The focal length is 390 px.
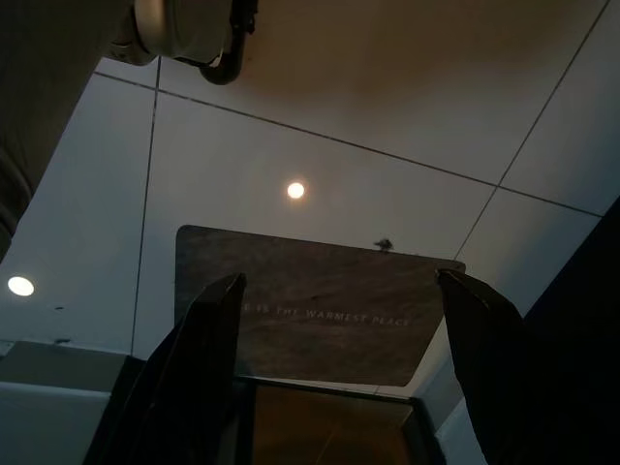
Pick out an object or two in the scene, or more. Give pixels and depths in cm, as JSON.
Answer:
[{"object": "dark mat", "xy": [320, 301], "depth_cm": 80.0}]

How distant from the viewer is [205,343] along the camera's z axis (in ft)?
0.243

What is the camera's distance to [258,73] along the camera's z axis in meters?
0.572

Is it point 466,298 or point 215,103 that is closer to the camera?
point 466,298

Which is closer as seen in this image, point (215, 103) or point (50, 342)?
point (215, 103)

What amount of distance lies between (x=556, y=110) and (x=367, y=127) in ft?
1.021

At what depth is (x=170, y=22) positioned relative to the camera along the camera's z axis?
0.250 metres

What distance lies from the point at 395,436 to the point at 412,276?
1.642 feet

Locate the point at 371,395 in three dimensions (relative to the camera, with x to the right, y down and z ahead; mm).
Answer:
(146, 418, 940)

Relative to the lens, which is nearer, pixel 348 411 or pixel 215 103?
pixel 215 103

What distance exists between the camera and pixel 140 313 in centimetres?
80.2

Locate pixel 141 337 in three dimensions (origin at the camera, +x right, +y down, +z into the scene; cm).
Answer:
(-36.4, 24.6, 83.2)

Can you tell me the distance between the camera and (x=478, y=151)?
0.658 metres

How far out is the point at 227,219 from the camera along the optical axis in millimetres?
697

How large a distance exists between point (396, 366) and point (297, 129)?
600 mm

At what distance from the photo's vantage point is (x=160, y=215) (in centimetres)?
68.8

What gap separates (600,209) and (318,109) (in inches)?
22.51

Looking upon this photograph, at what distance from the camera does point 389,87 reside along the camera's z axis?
1.956 feet
